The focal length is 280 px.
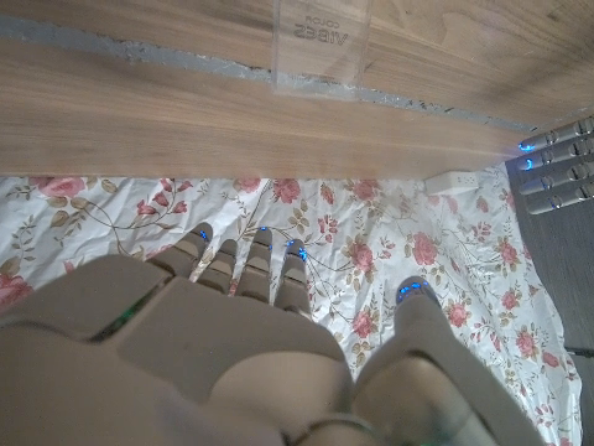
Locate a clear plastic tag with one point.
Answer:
[322, 39]

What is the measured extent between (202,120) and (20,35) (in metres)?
0.16

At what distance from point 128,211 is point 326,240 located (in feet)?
1.20

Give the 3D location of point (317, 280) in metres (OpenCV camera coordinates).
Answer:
(0.038, 0.105, 0.544)

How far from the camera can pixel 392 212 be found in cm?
70.0

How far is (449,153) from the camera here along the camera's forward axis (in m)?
0.63

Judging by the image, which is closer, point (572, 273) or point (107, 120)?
point (107, 120)

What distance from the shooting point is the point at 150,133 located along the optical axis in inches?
12.28

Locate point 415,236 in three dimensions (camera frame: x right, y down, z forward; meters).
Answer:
(0.289, 0.031, 0.708)

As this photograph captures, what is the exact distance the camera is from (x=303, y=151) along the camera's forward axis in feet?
1.50

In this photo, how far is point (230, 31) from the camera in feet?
0.69

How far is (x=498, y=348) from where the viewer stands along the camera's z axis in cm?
78.7

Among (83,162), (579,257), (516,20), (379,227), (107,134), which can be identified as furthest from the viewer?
(579,257)

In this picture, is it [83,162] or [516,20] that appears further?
[83,162]

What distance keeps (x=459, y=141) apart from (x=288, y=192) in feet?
1.12

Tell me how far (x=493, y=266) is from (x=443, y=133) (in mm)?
568

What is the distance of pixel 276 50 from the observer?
9.30 inches

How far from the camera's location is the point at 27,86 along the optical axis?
0.21m
